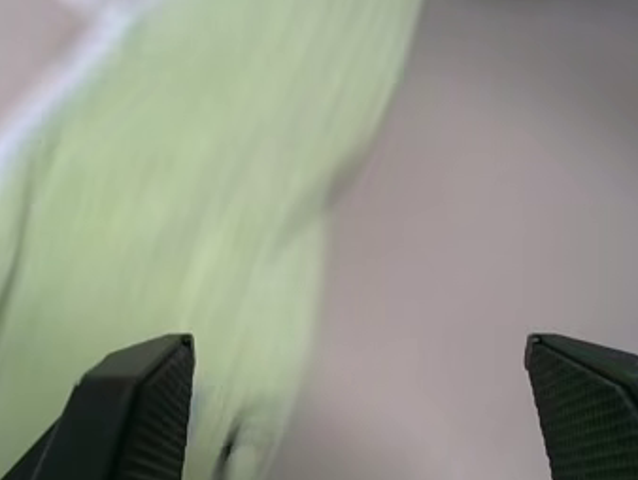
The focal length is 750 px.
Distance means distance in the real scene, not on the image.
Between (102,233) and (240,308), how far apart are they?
4.8cm

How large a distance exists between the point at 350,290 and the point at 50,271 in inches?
3.28

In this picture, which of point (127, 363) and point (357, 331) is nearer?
point (127, 363)

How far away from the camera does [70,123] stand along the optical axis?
0.247 meters

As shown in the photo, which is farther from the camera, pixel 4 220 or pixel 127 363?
pixel 4 220

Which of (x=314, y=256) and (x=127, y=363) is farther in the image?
(x=314, y=256)

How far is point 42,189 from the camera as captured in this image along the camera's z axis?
224 millimetres

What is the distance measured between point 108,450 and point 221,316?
0.132m

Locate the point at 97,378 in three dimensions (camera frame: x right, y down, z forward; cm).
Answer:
(-2.4, 1.5, 7.7)

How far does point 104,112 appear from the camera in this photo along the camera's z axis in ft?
0.830

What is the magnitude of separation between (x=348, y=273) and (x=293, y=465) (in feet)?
0.212

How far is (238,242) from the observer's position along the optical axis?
217mm

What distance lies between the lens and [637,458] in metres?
0.073

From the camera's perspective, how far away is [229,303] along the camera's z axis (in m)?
0.202

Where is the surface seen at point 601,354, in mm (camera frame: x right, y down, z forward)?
(34, 14, 90)

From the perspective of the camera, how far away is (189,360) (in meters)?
0.098

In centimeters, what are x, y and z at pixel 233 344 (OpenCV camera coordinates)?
(-2.2, 2.7, 19.2)

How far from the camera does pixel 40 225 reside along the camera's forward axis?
213 mm

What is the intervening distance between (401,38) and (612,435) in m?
0.246

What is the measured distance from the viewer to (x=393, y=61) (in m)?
0.292

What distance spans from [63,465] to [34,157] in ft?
0.614
